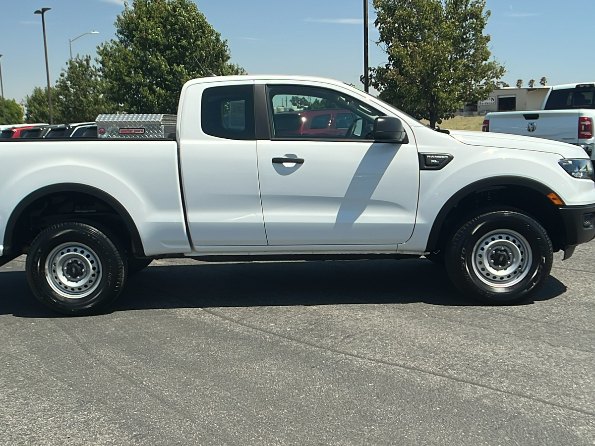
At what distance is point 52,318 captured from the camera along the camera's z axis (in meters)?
5.39

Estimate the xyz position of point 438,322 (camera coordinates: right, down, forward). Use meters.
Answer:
(1.11, 0.79, 5.16)

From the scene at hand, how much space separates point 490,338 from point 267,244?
6.26ft

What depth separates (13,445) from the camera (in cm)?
323

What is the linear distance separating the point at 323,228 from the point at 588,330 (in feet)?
7.04

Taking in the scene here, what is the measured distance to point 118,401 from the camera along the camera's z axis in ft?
12.3

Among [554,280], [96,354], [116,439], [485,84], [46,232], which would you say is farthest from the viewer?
[485,84]

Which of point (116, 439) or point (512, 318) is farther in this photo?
point (512, 318)

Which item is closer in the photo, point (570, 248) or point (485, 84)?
point (570, 248)

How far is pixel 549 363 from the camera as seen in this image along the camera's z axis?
429 cm

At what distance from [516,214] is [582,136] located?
26.2ft

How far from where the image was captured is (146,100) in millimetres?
28072

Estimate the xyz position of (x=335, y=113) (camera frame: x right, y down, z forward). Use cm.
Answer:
(32, -93, 547)

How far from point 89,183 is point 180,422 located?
8.23 feet

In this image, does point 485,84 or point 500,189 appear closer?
point 500,189

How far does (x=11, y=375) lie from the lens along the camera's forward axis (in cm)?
413

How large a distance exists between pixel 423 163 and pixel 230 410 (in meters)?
2.76

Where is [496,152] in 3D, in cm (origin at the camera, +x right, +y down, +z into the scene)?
(165, -59, 545)

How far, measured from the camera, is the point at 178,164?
207 inches

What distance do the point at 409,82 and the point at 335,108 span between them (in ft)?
61.0

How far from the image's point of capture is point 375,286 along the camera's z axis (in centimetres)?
629

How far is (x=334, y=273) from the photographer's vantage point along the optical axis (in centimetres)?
690

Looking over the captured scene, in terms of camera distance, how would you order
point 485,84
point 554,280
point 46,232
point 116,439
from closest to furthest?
point 116,439, point 46,232, point 554,280, point 485,84
